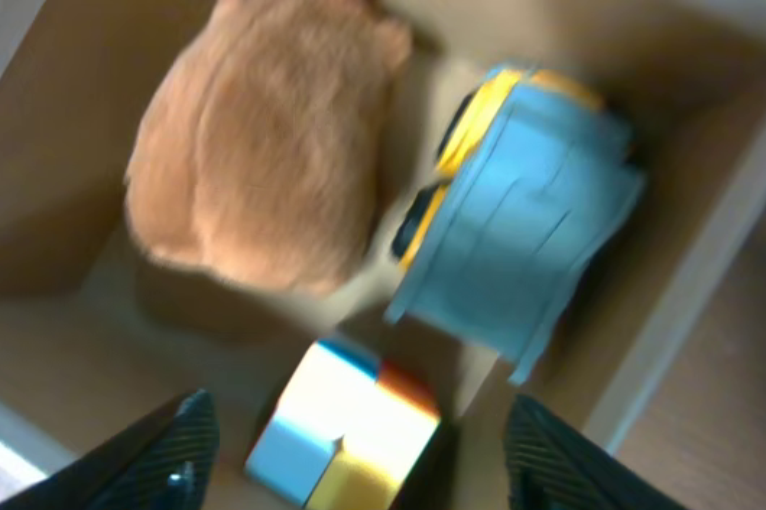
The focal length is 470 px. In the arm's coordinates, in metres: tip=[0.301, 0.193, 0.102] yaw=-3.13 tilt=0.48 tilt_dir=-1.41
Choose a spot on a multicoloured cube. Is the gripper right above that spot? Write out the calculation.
Multicoloured cube: at (353, 424)
Where the gripper would land: (367, 376)
Gap right in the image ≈ -0.004 m
Gap up in the image ≈ -0.014 m
Image right, in the arm's axes = (cos(yaw), sin(yaw)) = (cos(-3.13), sin(-3.13)) = (-1.000, -0.012)
Image up, in the arm's axes = (-sin(yaw), cos(yaw)) = (0.012, -1.000)
Move = gap right × image right + gap up × image up = -0.004 × (-1.000, -0.012) + (-0.014) × (0.012, -1.000) = (0.004, 0.014) m
Goal = tip + move = (0.301, 0.193) + (0.004, 0.014) = (0.305, 0.207) m
Distance to move = √(0.004² + 0.014²) = 0.015 m
Lined up (within 0.02 m)? 0.015 < 0.02, so yes
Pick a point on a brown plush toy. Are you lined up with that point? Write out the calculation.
Brown plush toy: at (253, 166)
Where the gripper would land: (367, 376)
Gap right in the image ≈ -0.029 m
Gap up in the image ≈ 0.061 m
Image right, in the arm's axes = (cos(yaw), sin(yaw)) = (cos(-3.13), sin(-3.13)) = (-1.000, -0.012)
Image up, in the arm's axes = (-sin(yaw), cos(yaw)) = (0.012, -1.000)
Move = gap right × image right + gap up × image up = -0.029 × (-1.000, -0.012) + 0.061 × (0.012, -1.000) = (0.030, -0.061) m
Goal = tip + move = (0.301, 0.193) + (0.030, -0.061) = (0.331, 0.132) m
Distance to move = √(0.030² + (-0.061)²) = 0.068 m
Lined up (within 0.02 m)? 0.068 ≥ 0.02, so no
